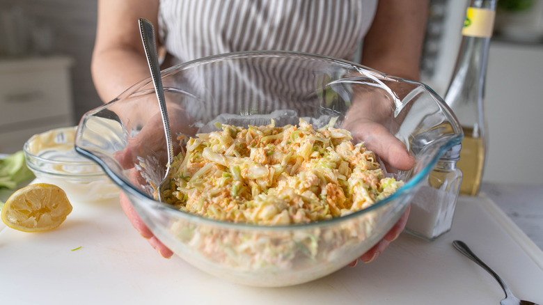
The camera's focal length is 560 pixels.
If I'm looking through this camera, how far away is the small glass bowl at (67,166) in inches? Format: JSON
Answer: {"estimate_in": 21.7}
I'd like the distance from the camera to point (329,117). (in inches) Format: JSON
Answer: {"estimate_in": 22.0}
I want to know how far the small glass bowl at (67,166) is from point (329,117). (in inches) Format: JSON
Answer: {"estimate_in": 10.4}
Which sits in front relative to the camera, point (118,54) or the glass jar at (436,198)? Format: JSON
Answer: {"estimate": "glass jar at (436,198)"}
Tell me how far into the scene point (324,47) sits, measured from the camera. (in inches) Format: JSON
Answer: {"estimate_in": 29.2}
